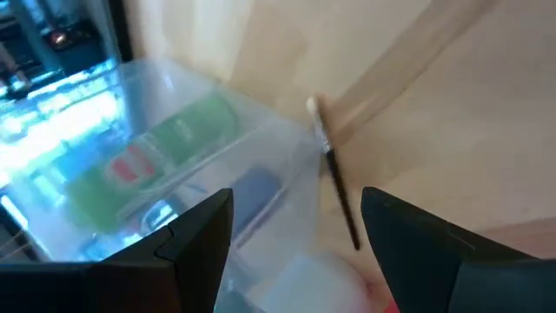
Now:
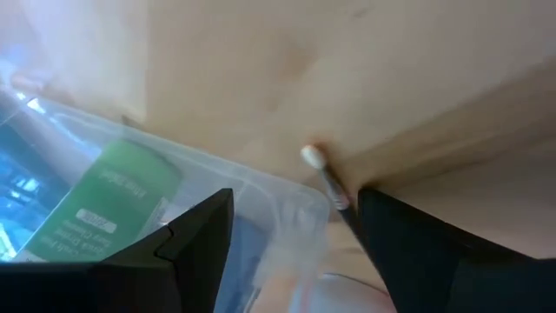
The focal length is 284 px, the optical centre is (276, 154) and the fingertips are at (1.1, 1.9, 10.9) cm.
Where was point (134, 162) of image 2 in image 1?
[206, 111]
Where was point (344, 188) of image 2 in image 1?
[329, 131]
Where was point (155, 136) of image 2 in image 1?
[230, 92]
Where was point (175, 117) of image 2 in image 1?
[246, 79]
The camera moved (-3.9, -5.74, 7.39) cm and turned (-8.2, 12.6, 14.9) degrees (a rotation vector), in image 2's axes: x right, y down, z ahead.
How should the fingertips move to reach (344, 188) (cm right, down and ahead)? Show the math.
Same point in image 1: (329, 131)
Lens distortion: small
Without the rotation = (329, 131) rotated by (8.2, -12.6, -14.9) degrees = (254, 85)
Shift in y = 85 - 188 = -103 px
Pixels from centre = 85 - 154 = -69 px
Depth = (focal length * move down - pixels from centre * move ahead) / shift = (284 * (-5.74) - (-69) * 7.39) / (-103) = (-1630.16 - (-509.91)) / (-103) = -1120.25 / (-103) = 10.9 cm
Right of the camera = (x - centre x) * depth / focal length = (344 - 276) * 10.9 / 284 = 2.6 cm
Down from the camera = (y - centre y) * depth / focal length = (188 - 154) * 10.9 / 284 = 1.3 cm
From the fingertips = (right, down, depth) - fingertips = (2.6, 1.3, 10.9) - (1.1, 1.9, 10.9) = (1.5, -0.6, 0.0) cm
Between the fingers? yes
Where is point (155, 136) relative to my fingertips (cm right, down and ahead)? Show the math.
Same point in image 1: (230, 92)
Lens distortion: small
Without the rotation = (230, 92) rotated by (8.2, -12.6, -14.9) degrees = (137, 66)
Shift in y = 66 - 136 = -70 px
Pixels from centre = 66 - 154 = -88 px
Depth = (focal length * move down - pixels from centre * move ahead) / shift = (284 * (-5.74) - (-88) * 7.39) / (-70) = (-1630.16 - (-650.32)) / (-70) = -979.84 / (-70) = 14.0 cm
Right of the camera = (x - centre x) * depth / focal length = (155 - 276) * 14.0 / 284 = -6.0 cm
Down from the camera = (y - centre y) * depth / focal length = (136 - 154) * 14.0 / 284 = -0.9 cm
From the fingertips = (right, down, depth) - fingertips = (-6.0, -0.9, 14.0) - (1.1, 1.9, 10.9) = (-7.1, -2.8, 3.1) cm
Between the fingers? no
